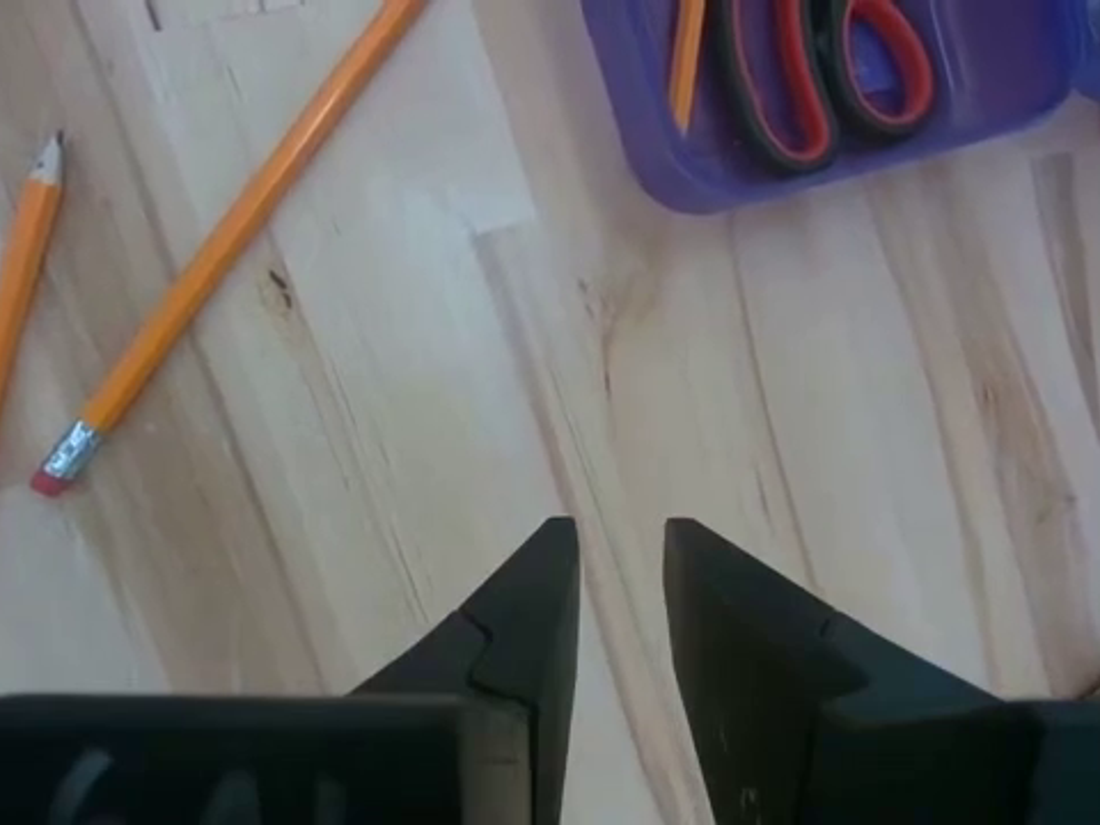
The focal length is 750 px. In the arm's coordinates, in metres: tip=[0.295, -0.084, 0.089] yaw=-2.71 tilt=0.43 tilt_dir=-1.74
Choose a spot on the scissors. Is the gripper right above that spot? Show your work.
Scissors: at (835, 104)
Going straight down, the gripper lands at: (497, 481)
Offset right in the image ~ 0.103 m
Offset up in the image ~ 0.113 m
Image right, in the arm's axes = (cos(yaw), sin(yaw)) = (cos(-2.71), sin(-2.71)) = (-0.908, -0.418)
Image up, in the arm's axes = (-sin(yaw), cos(yaw)) = (0.418, -0.908)
Move = offset right * image right + offset up * image up = 0.103 * (-0.908, -0.418) + 0.113 * (0.418, -0.908) = (-0.046, -0.146) m
New position = tip + move = (0.295, -0.084) + (-0.046, -0.146) = (0.249, -0.230) m
Distance to move = sqrt((-0.046)**2 + (-0.146)**2) = 0.153 m
Lined up (within 0.02 m)? 0.153 >= 0.02, so no
